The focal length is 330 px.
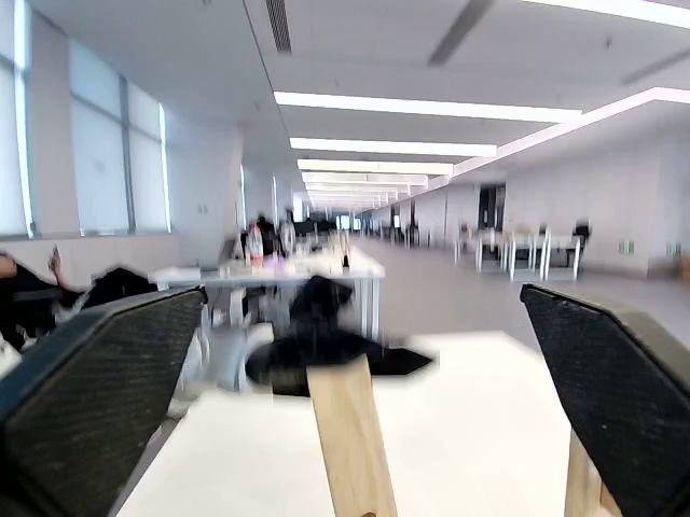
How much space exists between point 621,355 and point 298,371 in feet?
0.663

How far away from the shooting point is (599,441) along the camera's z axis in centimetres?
6.7

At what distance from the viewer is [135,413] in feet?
0.222

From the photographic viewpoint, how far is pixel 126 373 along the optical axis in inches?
2.56

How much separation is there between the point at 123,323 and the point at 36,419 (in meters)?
0.021

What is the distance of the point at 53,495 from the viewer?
4.8 centimetres

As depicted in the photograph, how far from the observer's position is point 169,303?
8.1cm

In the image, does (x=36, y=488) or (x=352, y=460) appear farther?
(x=352, y=460)

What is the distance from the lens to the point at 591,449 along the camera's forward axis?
0.230 feet

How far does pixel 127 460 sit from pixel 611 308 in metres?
0.101

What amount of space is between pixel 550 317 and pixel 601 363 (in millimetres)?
20

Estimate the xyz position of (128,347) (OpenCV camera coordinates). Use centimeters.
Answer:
(-4.6, 1.5, 6.6)

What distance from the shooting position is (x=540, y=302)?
89mm

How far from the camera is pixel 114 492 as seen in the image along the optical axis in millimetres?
62

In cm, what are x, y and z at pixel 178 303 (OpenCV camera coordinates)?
(-4.7, 0.7, 8.5)

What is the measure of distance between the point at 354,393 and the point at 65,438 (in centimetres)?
19.5

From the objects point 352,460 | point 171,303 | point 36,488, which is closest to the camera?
point 36,488

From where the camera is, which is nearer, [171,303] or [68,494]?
[68,494]

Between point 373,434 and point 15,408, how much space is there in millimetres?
220

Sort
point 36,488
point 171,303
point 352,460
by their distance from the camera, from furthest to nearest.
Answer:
point 352,460 → point 171,303 → point 36,488

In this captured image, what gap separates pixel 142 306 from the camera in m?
0.071

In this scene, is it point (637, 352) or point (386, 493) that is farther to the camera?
point (386, 493)

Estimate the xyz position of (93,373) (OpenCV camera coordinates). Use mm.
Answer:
(-46, 17, 56)
